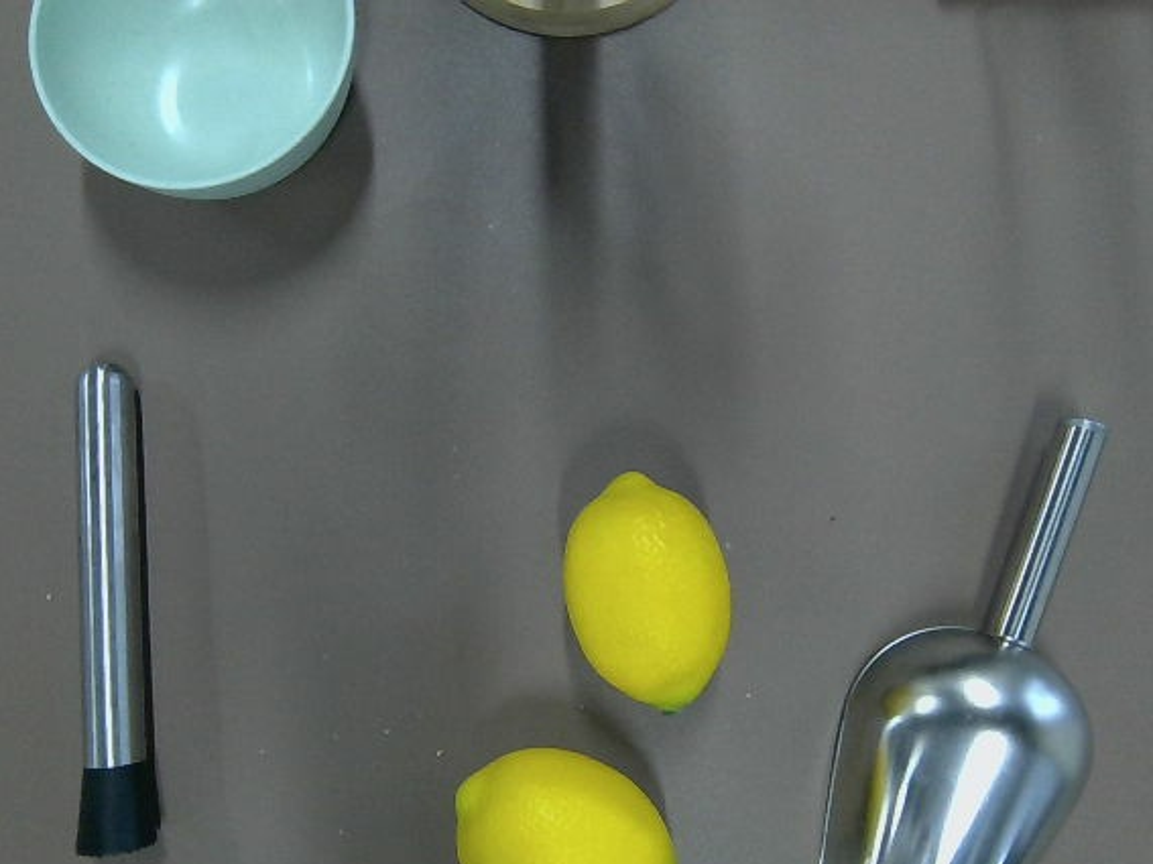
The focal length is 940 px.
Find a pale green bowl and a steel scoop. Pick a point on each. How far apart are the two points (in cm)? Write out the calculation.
Pale green bowl: pixel (206, 100), depth: about 42.9 cm
Steel scoop: pixel (960, 763), depth: about 36.7 cm
Offset across the image: about 42.4 cm
Depth offset = 42.9 - 36.7 = 6.2 cm
Straight-line distance = sqrt(offset across the image^2 + depth offset^2) = sqrt(42.4^2 + 6.2^2) = 42.9 cm
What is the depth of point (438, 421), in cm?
41.6
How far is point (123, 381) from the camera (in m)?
0.411
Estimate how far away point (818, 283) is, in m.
0.411
